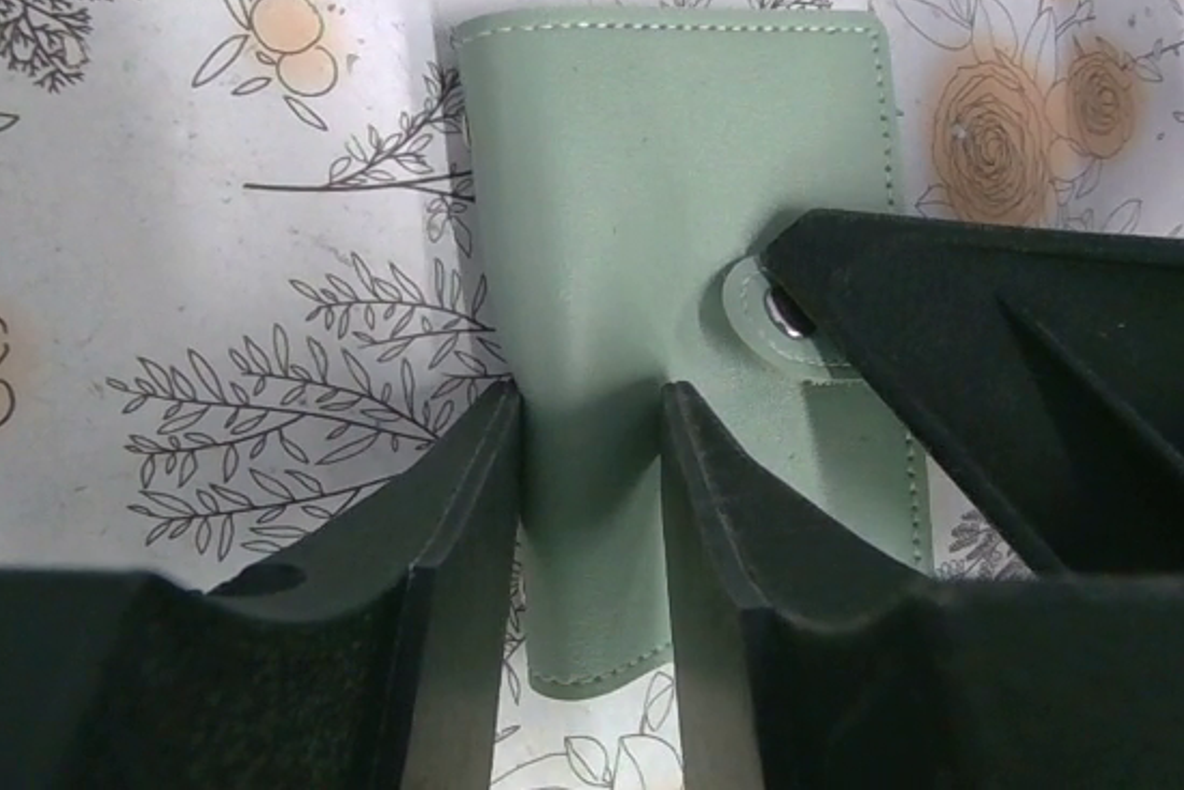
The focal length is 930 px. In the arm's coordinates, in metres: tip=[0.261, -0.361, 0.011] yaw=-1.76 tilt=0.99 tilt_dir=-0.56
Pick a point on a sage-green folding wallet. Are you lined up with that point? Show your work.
Sage-green folding wallet: at (681, 123)
Spot straight below the gripper: (593, 399)
Gap right in the picture: about 0.011 m
Gap up in the picture: about 0.044 m
Picture right, in the arm's axes = (cos(yaw), sin(yaw)) = (cos(-1.76), sin(-1.76)) = (-0.188, -0.982)
Picture up, in the arm's axes = (-sin(yaw), cos(yaw)) = (0.982, -0.188)
Move = gap right * picture right + gap up * picture up = 0.011 * (-0.188, -0.982) + 0.044 * (0.982, -0.188) = (0.041, -0.019) m
Target = tip + move = (0.261, -0.361) + (0.041, -0.019) = (0.302, -0.380) m
Length of the move = sqrt(0.041^2 + (-0.019)^2) = 0.045 m
Lined up (within 0.02 m)? 0.045 >= 0.02, so no
